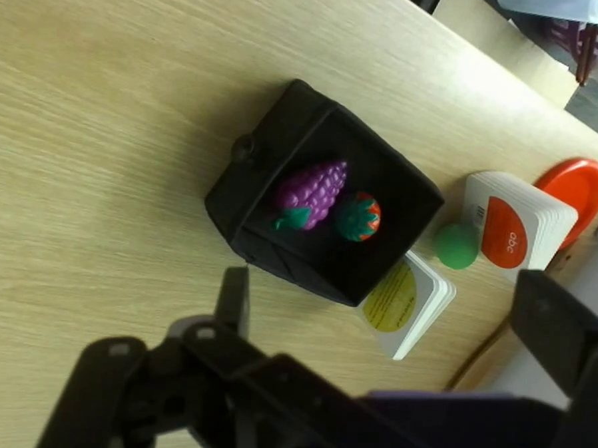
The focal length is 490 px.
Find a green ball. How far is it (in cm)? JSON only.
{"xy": [455, 246], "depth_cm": 54.4}
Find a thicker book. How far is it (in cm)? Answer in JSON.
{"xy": [507, 224], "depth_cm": 50.4}
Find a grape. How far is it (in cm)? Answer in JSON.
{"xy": [314, 189], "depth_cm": 41.0}
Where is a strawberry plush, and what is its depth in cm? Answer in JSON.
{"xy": [367, 216], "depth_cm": 44.7}
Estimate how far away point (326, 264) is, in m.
0.510
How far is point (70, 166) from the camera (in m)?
0.367
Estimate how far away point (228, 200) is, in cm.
39.1
